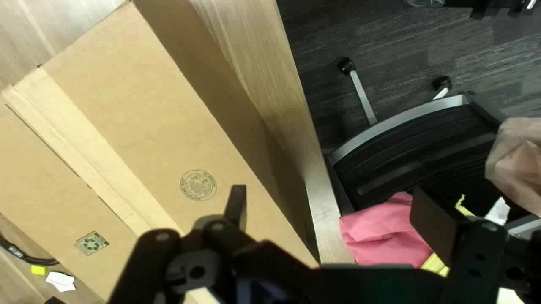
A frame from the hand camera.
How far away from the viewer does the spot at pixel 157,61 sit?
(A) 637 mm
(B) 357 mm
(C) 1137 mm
(B) 357 mm
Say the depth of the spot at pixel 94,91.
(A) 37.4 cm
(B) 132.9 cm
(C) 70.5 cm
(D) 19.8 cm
(A) 37.4 cm
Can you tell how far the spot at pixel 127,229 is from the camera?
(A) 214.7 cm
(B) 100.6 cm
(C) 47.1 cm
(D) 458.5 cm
(C) 47.1 cm
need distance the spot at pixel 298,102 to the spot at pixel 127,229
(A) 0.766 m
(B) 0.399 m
(B) 0.399 m
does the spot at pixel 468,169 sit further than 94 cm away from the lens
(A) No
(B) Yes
(A) No
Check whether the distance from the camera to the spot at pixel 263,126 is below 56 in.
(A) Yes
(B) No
(A) Yes
